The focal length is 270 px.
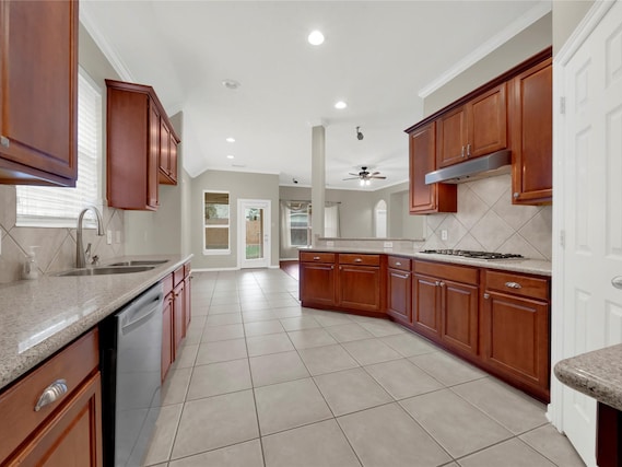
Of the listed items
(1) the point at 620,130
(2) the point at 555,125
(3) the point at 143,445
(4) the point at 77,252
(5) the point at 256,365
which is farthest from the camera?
(5) the point at 256,365

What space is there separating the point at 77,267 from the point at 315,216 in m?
2.95

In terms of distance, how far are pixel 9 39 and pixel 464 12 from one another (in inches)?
113

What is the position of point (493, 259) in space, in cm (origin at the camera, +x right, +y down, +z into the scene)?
(144, 21, 212)

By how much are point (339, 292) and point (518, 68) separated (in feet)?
9.25

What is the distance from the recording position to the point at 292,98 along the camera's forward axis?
12.1 ft

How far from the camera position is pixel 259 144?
5.60 meters

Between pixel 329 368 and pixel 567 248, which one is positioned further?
pixel 329 368

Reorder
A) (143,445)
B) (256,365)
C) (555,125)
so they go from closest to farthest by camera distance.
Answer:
(143,445) < (555,125) < (256,365)

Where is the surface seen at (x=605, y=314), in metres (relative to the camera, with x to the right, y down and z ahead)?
(1.29, 0.35, 1.17)

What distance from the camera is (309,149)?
5851 mm

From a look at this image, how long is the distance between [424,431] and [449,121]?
2.70 m

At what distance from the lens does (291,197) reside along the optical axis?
378 inches

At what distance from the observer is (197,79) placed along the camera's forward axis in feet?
10.6

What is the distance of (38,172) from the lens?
3.57 ft

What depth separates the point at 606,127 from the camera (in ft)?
3.83

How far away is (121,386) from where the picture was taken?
1027mm

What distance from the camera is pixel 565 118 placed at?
147 cm

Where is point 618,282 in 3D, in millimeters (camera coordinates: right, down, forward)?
(1137, 182, 989)

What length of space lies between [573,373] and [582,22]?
1763mm

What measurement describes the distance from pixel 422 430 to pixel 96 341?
163 cm

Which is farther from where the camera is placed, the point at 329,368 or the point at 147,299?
the point at 329,368

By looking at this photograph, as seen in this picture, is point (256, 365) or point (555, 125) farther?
point (256, 365)
